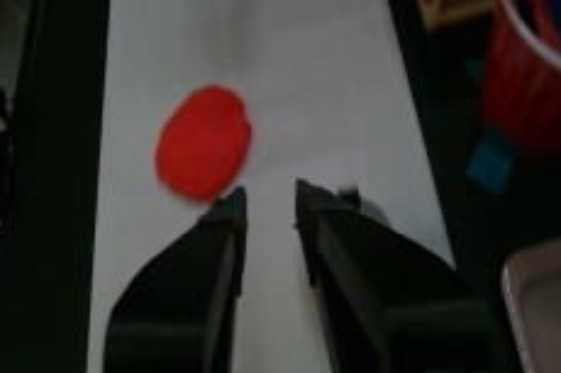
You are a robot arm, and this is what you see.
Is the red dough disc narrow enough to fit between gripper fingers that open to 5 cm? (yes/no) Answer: No.
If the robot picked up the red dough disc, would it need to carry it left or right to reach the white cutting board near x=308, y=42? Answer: Right.
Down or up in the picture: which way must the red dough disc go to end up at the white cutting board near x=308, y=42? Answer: Up.
